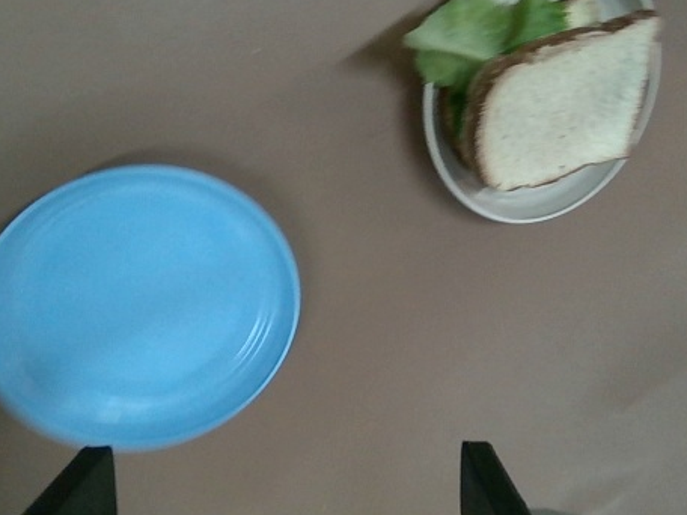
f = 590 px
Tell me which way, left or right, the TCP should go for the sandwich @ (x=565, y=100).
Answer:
right
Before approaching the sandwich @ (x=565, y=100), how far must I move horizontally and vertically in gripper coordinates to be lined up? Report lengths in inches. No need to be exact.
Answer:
7 inches to the right, then 5 inches up
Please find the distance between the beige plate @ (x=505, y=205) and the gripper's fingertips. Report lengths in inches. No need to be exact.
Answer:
about 13 inches
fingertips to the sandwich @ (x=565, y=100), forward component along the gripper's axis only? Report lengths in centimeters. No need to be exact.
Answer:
about 24 centimeters
